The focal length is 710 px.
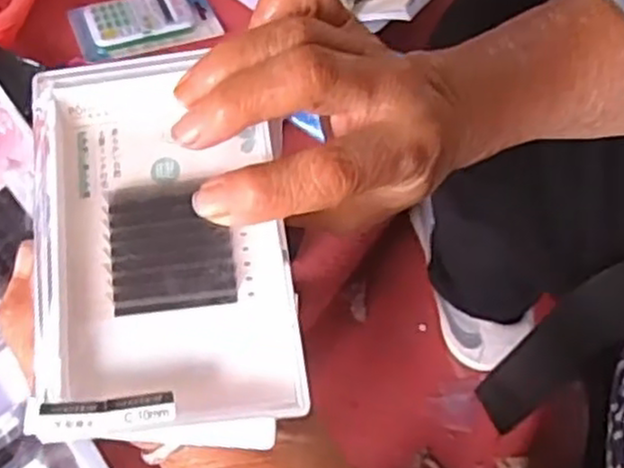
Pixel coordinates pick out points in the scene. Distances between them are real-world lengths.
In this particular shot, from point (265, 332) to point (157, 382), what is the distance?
3.7 centimetres

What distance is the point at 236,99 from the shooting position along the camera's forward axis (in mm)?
216

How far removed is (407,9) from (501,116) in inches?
11.93

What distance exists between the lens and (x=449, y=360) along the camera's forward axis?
0.787m

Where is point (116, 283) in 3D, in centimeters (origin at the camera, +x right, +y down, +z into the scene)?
(-6.5, 1.6, 23.3)

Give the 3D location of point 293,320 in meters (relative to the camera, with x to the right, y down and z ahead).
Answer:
(-0.007, 0.026, 0.226)

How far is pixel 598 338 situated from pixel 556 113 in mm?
120

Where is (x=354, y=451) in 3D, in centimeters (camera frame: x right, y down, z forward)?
(3.2, 19.9, 71.9)

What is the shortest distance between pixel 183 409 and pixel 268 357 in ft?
0.100

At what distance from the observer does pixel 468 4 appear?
0.483 meters

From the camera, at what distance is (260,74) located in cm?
21.7

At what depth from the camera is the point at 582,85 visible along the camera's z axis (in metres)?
0.338

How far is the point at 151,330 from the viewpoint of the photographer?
231 mm

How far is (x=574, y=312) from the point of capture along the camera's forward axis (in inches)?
15.70

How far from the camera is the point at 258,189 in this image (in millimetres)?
215

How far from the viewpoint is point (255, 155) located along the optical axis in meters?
0.247
